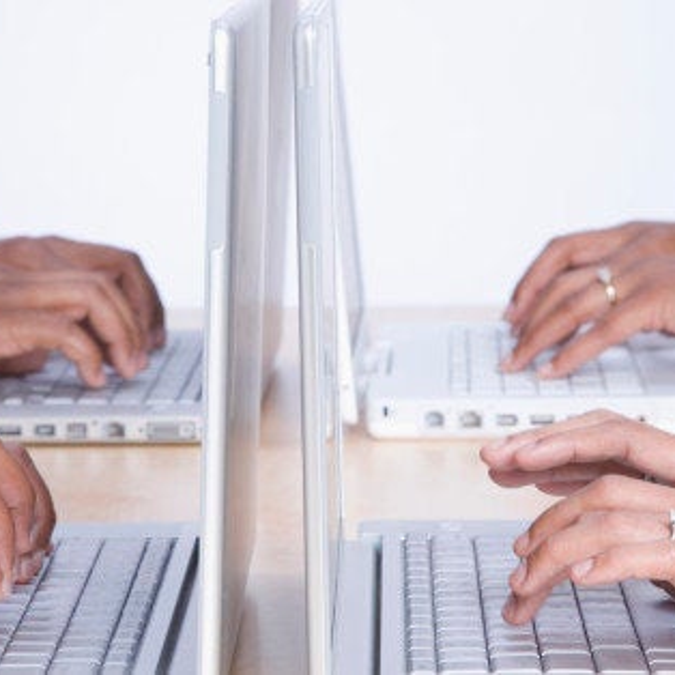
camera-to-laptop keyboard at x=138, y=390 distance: 1.6 meters
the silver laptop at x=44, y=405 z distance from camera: 1.6 meters
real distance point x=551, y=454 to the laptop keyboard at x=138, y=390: 0.4 meters
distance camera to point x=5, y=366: 1.7 meters
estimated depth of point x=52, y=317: 1.6 meters
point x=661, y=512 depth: 1.2 meters
